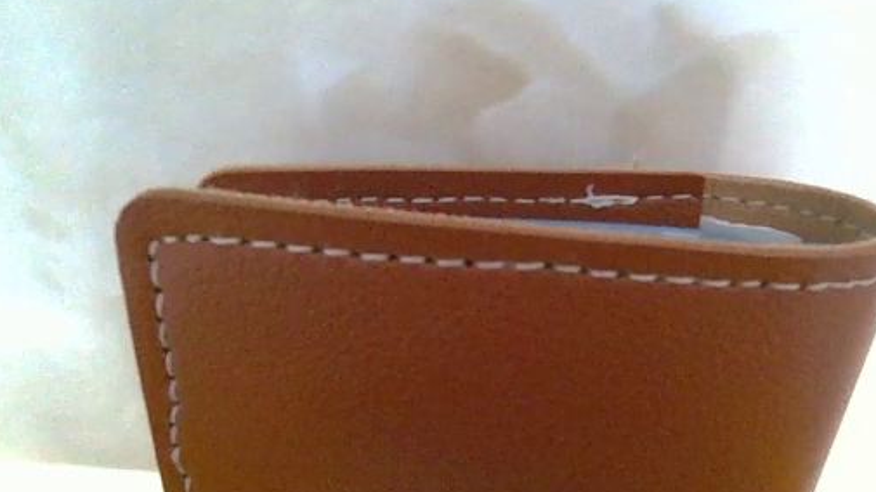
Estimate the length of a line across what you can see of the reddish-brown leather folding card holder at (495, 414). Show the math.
Physical span ≈ 6.9 cm
Edge pixels: (155, 446), (830, 446)
Apparent span = 830 - 155 = 675 px
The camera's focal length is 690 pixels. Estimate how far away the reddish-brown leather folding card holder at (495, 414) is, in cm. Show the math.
Distance from the camera = focal length * physical span / apparent span = 690 * 6.9 / 675 = 7.1 cm
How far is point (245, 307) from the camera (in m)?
0.06
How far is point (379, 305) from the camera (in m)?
0.06
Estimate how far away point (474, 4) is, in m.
0.08
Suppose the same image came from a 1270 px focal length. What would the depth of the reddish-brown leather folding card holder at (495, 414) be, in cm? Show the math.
Distance from the camera = focal length * physical span / apparent span = 1270 * 6.9 / 675 = 13.0 cm
